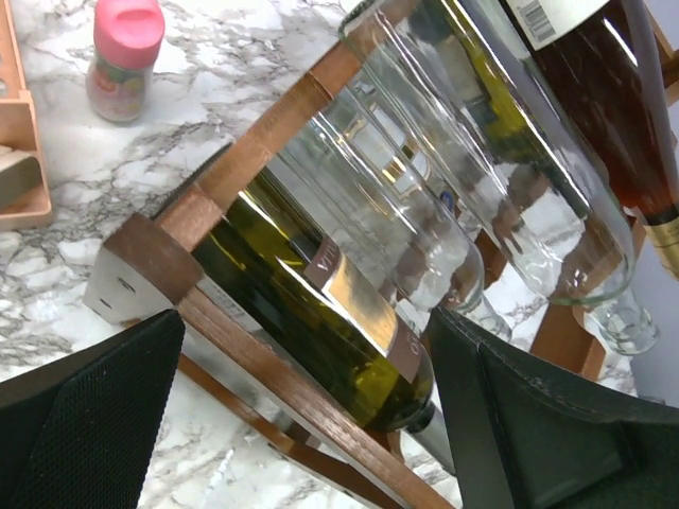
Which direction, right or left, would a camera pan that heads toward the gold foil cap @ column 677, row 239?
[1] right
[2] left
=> [1] right
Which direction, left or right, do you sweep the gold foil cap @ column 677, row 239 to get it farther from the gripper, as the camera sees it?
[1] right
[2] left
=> [1] right
